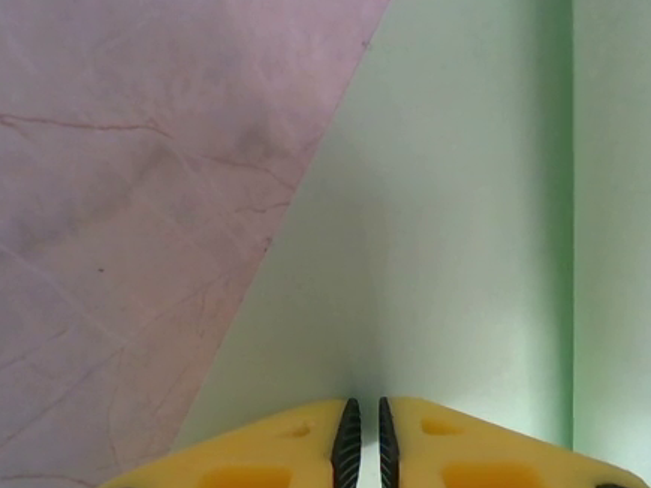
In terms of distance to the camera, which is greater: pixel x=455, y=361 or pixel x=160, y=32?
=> pixel x=455, y=361
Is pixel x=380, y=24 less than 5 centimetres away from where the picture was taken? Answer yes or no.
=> no
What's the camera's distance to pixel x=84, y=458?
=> 8.1 centimetres
